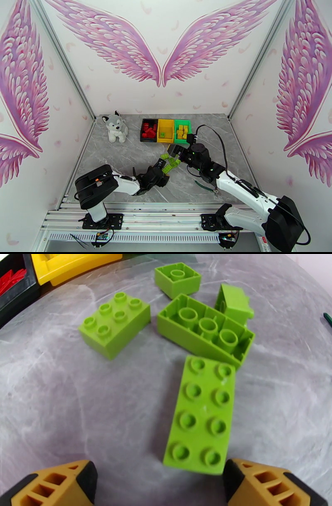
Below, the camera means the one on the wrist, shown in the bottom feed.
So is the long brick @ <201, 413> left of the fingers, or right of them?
For alignment with the long brick @ <201, 413>, the direction of travel is right.

